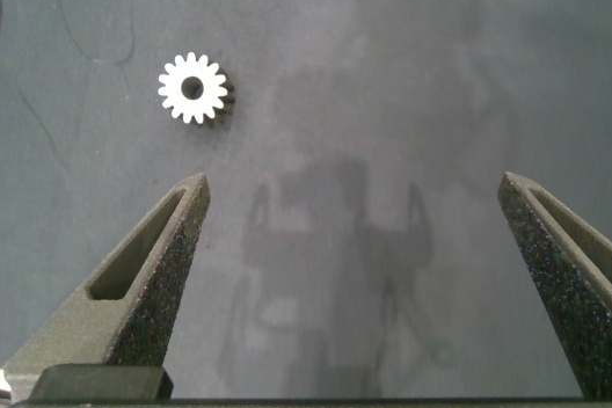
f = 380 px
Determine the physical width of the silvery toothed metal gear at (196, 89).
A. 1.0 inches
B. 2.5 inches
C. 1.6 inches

C

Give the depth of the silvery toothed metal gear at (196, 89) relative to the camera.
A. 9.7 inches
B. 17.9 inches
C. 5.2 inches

A

